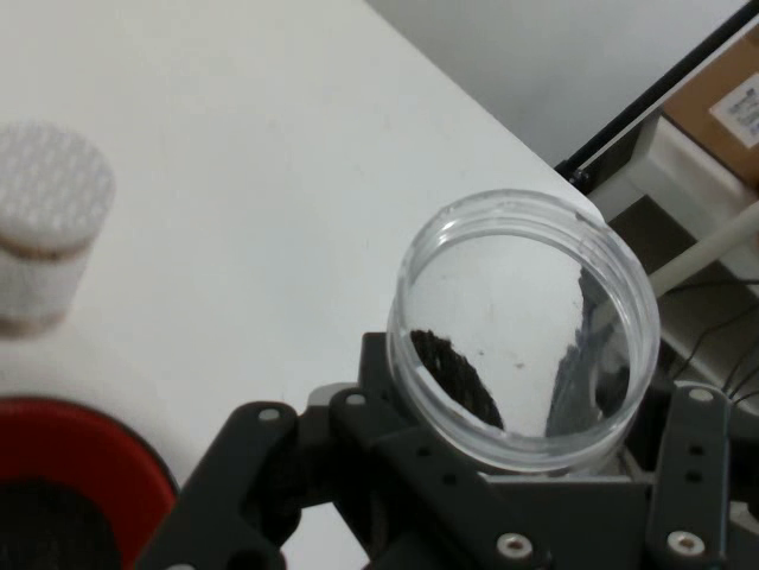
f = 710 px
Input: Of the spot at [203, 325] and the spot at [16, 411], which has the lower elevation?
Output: The spot at [203, 325]
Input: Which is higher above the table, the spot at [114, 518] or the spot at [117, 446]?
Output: The spot at [117, 446]
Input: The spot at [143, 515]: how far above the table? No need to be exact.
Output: About 43 mm
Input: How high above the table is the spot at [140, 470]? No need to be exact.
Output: About 55 mm
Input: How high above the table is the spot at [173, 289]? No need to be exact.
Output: About 0 mm
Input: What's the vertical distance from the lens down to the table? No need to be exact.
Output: About 429 mm
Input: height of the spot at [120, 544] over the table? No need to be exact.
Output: About 20 mm
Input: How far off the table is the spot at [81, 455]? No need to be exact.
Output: About 42 mm
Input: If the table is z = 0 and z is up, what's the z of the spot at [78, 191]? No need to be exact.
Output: About 116 mm
